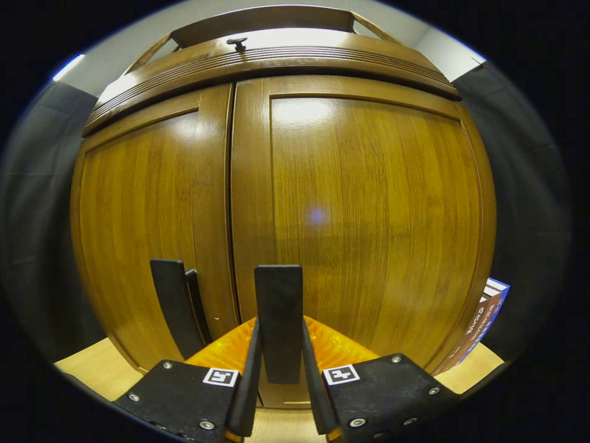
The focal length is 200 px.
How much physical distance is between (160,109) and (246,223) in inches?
7.27

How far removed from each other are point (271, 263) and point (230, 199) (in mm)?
70

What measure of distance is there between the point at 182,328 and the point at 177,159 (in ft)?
0.57

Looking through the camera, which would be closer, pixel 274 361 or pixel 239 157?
pixel 274 361

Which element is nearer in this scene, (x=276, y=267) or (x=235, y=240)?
(x=276, y=267)

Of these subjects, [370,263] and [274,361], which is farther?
[370,263]

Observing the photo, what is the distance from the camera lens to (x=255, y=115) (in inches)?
5.92

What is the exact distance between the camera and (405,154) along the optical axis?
152 mm

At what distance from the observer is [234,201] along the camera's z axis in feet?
0.51

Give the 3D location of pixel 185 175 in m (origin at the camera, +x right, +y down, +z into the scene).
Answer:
(-0.099, -0.048, 0.155)

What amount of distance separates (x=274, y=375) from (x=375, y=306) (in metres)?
0.12

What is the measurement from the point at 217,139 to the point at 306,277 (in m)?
0.16

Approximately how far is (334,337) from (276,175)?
0.14 m

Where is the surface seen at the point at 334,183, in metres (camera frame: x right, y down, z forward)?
(0.033, -0.035, 0.155)

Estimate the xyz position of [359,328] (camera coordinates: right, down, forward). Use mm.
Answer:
(68, 120, 163)

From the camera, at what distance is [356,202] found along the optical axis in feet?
0.51

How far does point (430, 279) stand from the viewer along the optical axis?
0.520 ft

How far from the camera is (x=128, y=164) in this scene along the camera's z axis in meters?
0.15

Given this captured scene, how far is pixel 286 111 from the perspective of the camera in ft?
0.50

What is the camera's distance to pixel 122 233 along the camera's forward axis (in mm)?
155

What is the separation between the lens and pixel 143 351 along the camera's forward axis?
166mm
